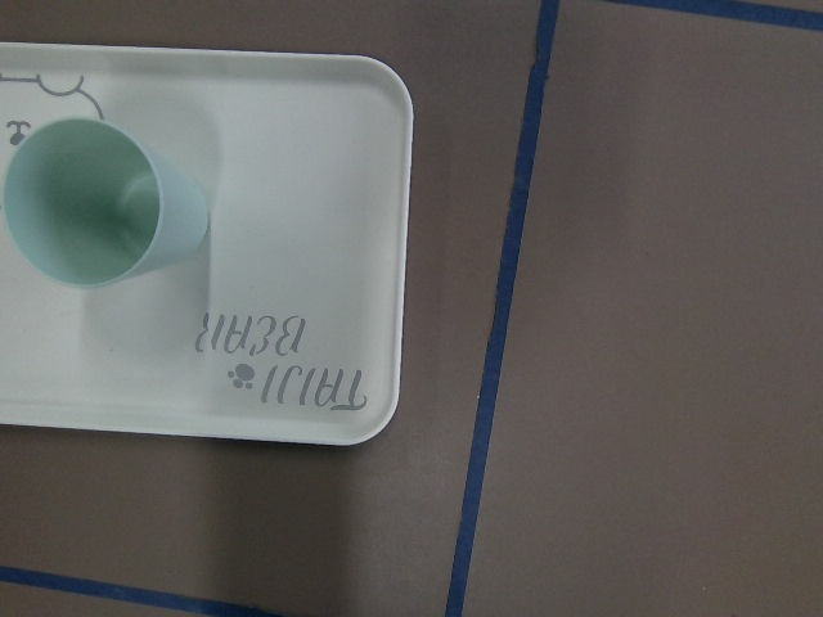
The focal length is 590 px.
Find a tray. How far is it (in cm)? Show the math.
Position in the image: (264, 337)
Endpoints: (192, 434), (207, 50)
Size in pixels = √((207 − 192)² + (434 − 50)²) = 384 px
Physical size ≈ 22.6 cm
Distance = focal length × physical size ÷ size in pixels = 590 × 22.6 ÷ 384 = 34.7 cm
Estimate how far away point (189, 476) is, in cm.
36.4
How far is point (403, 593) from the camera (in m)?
0.37
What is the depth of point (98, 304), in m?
0.36
